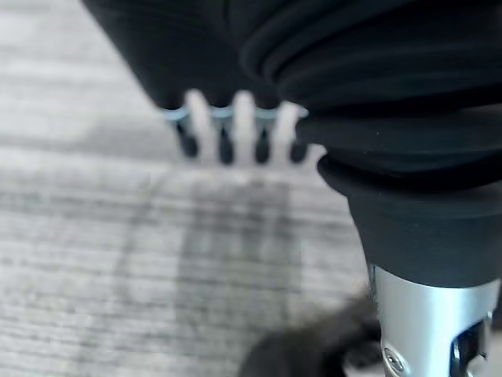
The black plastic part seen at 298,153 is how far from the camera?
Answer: 20.1 cm
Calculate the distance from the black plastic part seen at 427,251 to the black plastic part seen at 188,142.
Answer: 14.4 cm
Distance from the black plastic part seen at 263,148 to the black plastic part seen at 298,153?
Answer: 3.5 cm
